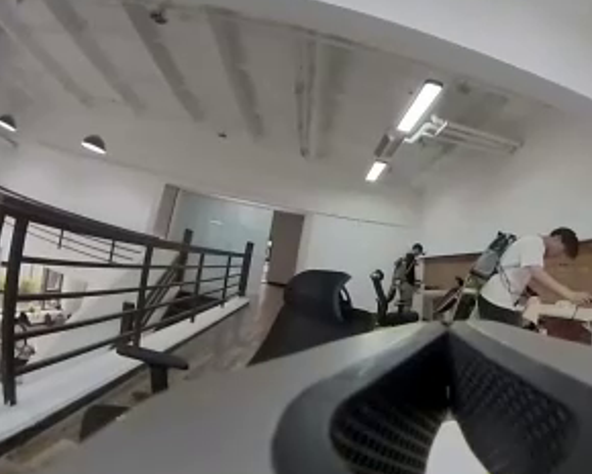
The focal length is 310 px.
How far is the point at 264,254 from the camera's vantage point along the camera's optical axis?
616.3cm

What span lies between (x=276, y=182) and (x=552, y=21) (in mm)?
5015

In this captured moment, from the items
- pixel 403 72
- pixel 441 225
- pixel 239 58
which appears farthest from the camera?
pixel 441 225

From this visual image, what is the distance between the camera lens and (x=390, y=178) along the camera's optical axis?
5588mm

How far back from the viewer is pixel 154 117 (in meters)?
6.106

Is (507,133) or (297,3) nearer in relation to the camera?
(297,3)

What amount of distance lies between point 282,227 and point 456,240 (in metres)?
3.159

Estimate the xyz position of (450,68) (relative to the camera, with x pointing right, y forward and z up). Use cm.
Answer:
(70.9, 122.7, 83.0)

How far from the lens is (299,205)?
5.664 meters

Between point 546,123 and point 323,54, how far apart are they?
2.624m

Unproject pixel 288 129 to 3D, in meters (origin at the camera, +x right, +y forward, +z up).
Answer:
(-0.202, 5.566, 1.911)

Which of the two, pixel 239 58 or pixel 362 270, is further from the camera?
pixel 362 270

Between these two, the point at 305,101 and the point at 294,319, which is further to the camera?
the point at 305,101

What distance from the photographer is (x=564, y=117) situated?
205.4 cm

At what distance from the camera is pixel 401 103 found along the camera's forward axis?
3.555 meters

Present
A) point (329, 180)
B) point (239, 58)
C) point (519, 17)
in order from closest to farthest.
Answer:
1. point (519, 17)
2. point (239, 58)
3. point (329, 180)

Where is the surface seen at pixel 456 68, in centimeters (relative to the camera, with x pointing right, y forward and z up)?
(73.6, 121.1, 82.7)

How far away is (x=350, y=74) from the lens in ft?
10.916

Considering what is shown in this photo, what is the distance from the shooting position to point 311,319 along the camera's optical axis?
3.426ft

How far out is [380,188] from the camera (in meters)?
5.600

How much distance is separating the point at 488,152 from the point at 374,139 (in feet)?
6.706

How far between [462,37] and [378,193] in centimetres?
461.2

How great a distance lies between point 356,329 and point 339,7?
123.3cm
